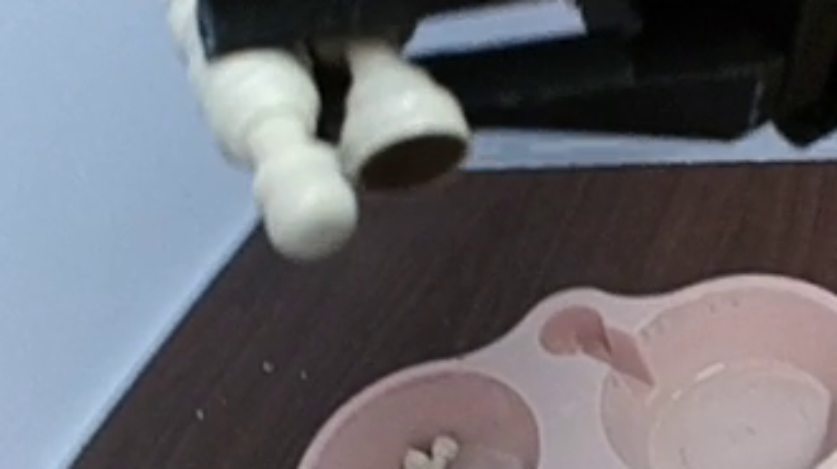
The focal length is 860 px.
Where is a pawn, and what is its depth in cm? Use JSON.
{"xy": [404, 138], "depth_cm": 10.4}
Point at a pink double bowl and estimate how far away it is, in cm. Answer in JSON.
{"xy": [708, 439], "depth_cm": 40.0}
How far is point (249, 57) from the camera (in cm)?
10.5
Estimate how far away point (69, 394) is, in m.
0.593
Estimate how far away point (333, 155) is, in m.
0.104
